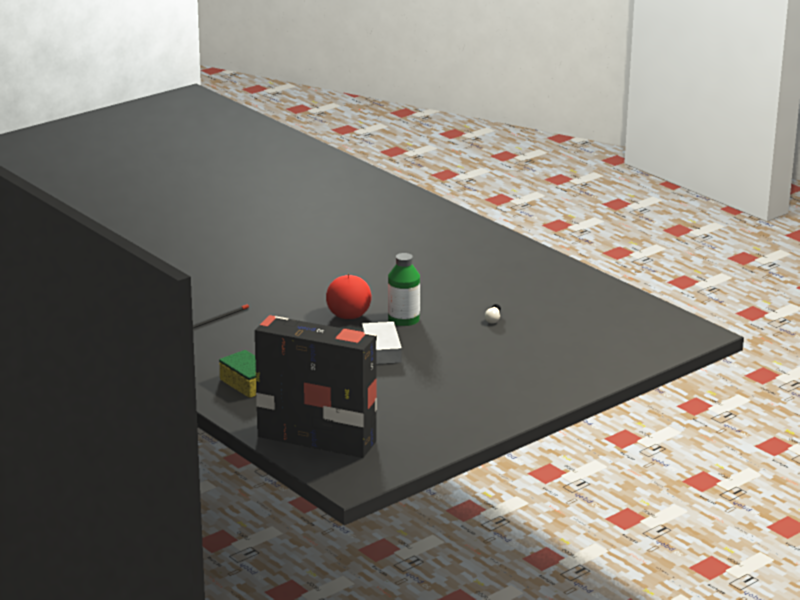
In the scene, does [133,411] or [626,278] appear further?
[626,278]

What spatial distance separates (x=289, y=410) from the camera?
316.4cm

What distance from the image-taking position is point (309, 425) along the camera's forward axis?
3162mm

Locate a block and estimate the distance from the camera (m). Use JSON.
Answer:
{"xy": [385, 341], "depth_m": 3.455}

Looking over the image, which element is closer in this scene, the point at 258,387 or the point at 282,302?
the point at 258,387

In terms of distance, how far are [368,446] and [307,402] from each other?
0.12 m

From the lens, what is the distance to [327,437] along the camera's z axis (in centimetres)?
315.9

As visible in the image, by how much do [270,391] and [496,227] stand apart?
0.95 metres

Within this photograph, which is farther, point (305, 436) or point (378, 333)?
point (378, 333)

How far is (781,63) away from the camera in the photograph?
528.8 centimetres

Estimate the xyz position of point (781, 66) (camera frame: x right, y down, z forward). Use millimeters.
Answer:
(1021, -625, 5291)

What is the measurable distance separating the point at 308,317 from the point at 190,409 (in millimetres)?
894

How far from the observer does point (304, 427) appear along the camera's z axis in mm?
3167

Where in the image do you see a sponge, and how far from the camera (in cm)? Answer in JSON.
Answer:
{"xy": [239, 372], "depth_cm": 332.5}

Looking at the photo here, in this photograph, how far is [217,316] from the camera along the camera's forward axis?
358.7cm

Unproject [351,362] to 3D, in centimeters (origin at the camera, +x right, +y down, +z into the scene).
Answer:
(-7.6, 9.7, 308.2)

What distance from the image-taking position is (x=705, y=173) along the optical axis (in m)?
5.62

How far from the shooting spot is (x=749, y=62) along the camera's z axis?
537.4cm

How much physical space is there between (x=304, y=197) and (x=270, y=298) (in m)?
0.48
